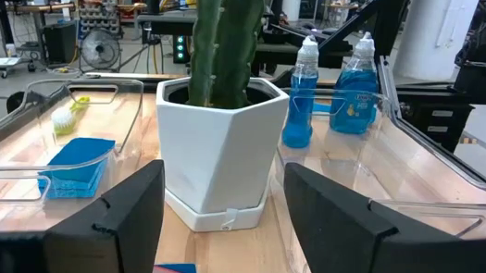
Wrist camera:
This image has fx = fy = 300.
- How far must the end effector move forward until its tips are level with the white pot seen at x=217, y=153?
- Along where the gripper points, the separation between its tips and the white pot is 159 millimeters.
- pointing line of jaws within 51 millimeters of the white pot
(Y/N)
- N
